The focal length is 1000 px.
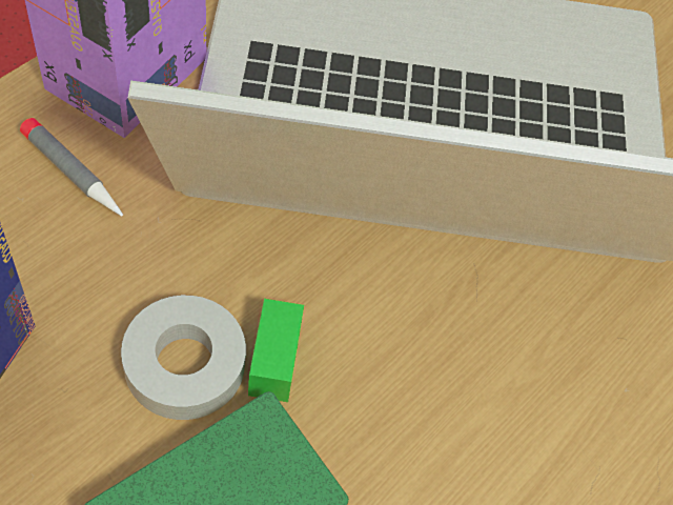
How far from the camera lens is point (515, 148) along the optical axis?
439mm

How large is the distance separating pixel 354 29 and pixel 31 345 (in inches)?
12.42

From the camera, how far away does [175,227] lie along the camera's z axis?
62.2cm

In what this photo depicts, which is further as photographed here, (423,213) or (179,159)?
(423,213)

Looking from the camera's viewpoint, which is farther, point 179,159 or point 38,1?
point 38,1

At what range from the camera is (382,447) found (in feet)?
1.84

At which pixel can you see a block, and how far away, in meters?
(276, 348), 0.553 meters

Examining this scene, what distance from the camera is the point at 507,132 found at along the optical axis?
26.49 inches

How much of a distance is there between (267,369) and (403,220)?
14.0cm

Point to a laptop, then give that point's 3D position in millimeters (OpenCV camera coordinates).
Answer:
(455, 83), at (83, -117, 691)

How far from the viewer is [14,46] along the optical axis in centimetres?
180.5

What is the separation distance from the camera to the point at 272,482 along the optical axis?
20.16 inches

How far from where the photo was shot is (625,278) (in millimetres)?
637

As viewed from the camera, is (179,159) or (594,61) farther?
(594,61)

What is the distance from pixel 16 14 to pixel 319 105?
1359 mm

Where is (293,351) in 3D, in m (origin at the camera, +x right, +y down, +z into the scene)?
(-0.024, 0.055, 0.553)

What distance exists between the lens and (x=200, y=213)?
0.63 metres

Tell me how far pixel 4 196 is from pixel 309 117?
0.27 m

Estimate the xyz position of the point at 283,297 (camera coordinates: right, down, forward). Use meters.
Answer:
(-0.032, 0.027, 0.604)

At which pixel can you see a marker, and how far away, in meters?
[67,163], 0.624 meters
